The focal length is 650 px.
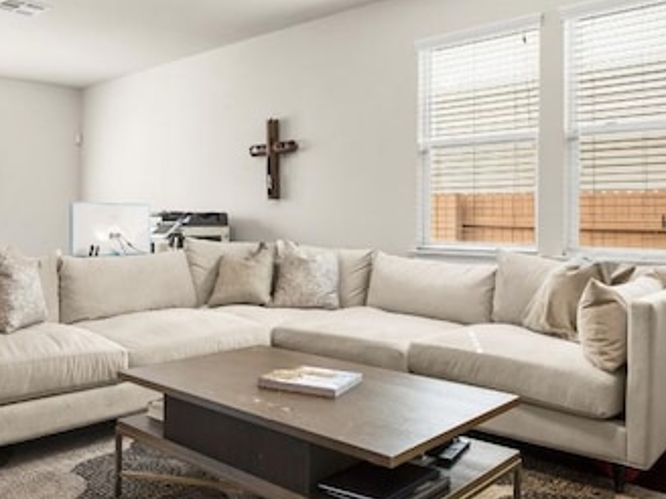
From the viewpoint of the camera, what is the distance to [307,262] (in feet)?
14.1

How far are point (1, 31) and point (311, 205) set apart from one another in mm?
2977

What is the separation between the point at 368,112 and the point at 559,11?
1.44 metres

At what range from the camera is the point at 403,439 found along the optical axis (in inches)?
72.2

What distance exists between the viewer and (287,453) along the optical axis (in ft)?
6.48

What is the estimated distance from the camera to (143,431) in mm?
2364

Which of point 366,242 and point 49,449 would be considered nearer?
point 49,449

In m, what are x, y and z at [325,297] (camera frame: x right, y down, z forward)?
(-0.06, 0.30, 4.25)

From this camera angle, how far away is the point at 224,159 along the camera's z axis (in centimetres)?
576

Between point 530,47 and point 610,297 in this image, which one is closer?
point 610,297

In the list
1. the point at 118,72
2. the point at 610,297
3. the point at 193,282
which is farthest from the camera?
the point at 118,72

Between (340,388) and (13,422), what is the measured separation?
1.47 meters

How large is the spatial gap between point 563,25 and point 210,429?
9.92 feet

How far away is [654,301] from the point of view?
8.63ft

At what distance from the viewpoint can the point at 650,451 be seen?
8.57ft

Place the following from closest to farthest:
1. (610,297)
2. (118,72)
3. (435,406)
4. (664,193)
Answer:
(435,406)
(610,297)
(664,193)
(118,72)

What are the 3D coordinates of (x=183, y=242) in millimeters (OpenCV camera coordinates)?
(-1155, -58, 4941)

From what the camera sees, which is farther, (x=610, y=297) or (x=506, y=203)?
(x=506, y=203)

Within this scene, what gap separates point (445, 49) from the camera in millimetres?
4345

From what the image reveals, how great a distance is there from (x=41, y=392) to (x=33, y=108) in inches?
210

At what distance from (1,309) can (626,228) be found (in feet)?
10.8

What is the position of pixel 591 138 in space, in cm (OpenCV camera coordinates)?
(145, -63, 379)

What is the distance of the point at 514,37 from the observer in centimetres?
404
